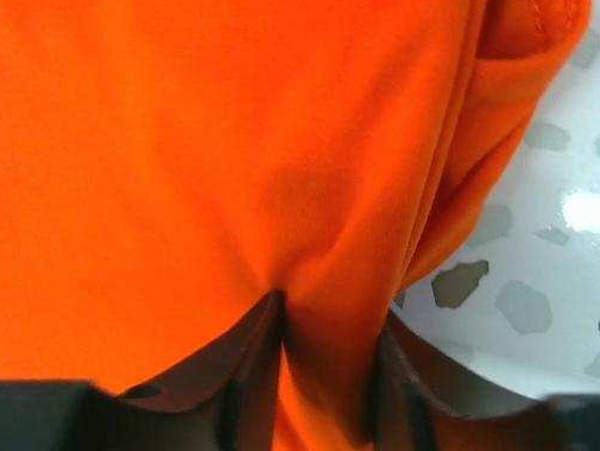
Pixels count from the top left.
The actual distance between pixel (448, 220) and the orange cloth at (328, 349) is close to 0.048 m.
From the lens, pixel (372, 348) is about 0.108 m away.
Judging by eye, pixel (228, 342) is 0.101 m from the camera.
The depth of the orange cloth at (328, 349) is 0.128 m.
Pixel (170, 137) has a depth from the camera of 0.130 m.
When pixel (222, 314) and pixel (278, 20) are compared by camera distance, the farther is pixel (222, 314).
